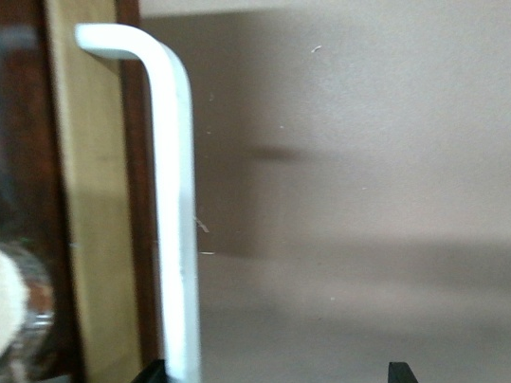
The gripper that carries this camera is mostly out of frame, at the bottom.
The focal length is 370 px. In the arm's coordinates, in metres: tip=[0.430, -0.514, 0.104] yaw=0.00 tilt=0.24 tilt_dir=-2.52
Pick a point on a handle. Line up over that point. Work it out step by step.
Handle: at (105, 40)
Going straight down, the gripper lands at: (319, 281)
Offset right in the picture ≈ -0.047 m
Offset up in the picture ≈ 0.133 m
Picture right, in the arm's axes = (cos(yaw), sin(yaw)) = (cos(0.00), sin(0.00)) = (1.000, 0.000)
Picture up, in the arm's axes = (-sin(yaw), cos(yaw)) = (0.000, 1.000)
Move = offset right × picture right + offset up × picture up = -0.047 × (1.000, 0.000) + 0.133 × (0.000, 1.000) = (-0.047, 0.133) m
Goal = tip + move = (0.430, -0.514) + (-0.047, 0.133) = (0.383, -0.381) m
Length of the move = √((-0.047)² + 0.133²) = 0.141 m
Lined up before moving (within 0.02 m)? 0.141 ≥ 0.02, so no
